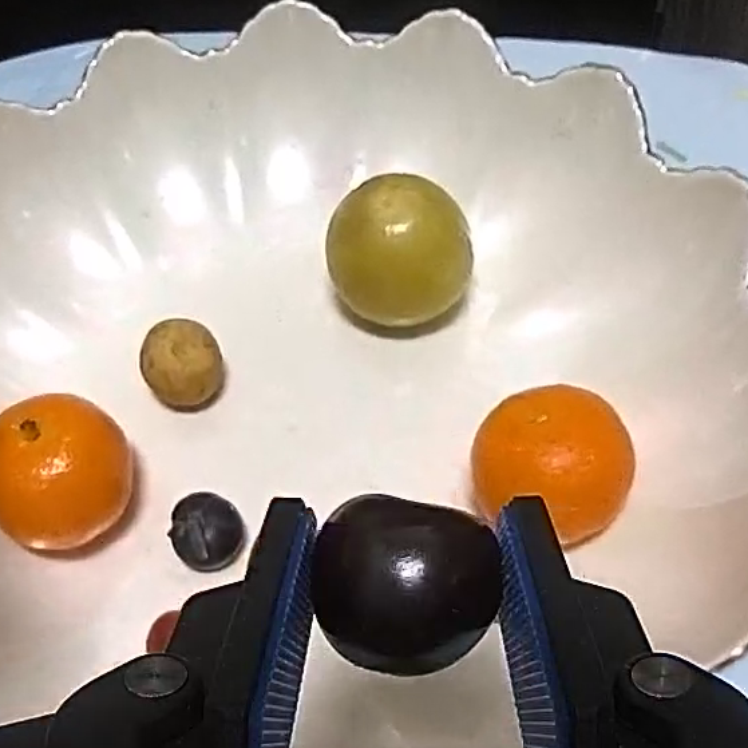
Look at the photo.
[request] With image x growing to the right, if the target is the small rough tan fruit @ [183, 364] and the gripper is at the smooth yellow-green round fruit @ [399, 246], is the error (target x minus gripper x) positive or negative?
[reply] Negative.
[request] Which direction, right or left, should a viewer glance to move from the tiny dusky blue-black fruit @ [205, 530] over to the smooth yellow-green round fruit @ [399, 246] in this picture?
[reply] Right.
[request] A scanner reads this picture one horizontal line at a time, beginning with the top line. Which of the smooth yellow-green round fruit @ [399, 246] or the tiny dusky blue-black fruit @ [205, 530] does it reach first?
[reply] The smooth yellow-green round fruit.
